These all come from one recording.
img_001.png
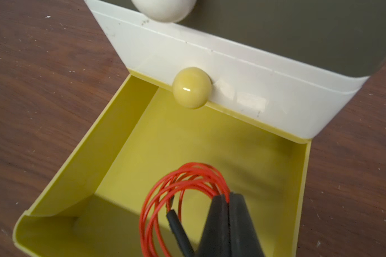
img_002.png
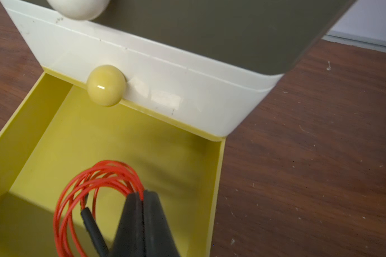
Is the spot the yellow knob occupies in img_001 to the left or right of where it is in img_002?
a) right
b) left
a
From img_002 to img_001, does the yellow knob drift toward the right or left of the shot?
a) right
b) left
a
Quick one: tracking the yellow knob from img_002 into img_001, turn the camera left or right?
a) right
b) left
a
